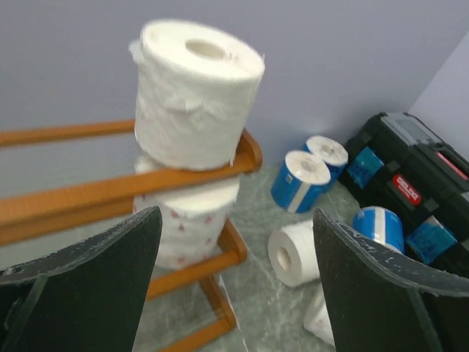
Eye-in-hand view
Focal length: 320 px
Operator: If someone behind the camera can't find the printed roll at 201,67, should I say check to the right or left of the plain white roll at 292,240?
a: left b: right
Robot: a
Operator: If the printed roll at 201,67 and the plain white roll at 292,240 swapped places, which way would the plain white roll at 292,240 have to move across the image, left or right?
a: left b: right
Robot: a
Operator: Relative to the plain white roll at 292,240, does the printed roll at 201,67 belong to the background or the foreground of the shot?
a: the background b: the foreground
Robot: b
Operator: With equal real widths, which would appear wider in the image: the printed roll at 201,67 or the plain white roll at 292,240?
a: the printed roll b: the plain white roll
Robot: a
